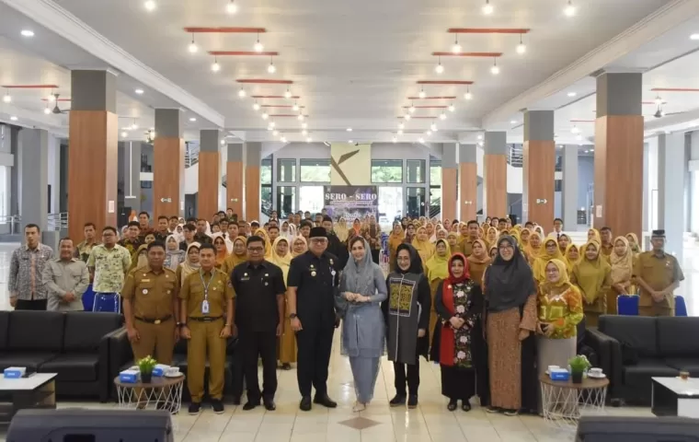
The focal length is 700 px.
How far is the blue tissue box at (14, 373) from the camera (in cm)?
539.1
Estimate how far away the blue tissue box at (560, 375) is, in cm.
548.8
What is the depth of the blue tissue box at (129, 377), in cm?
533.6
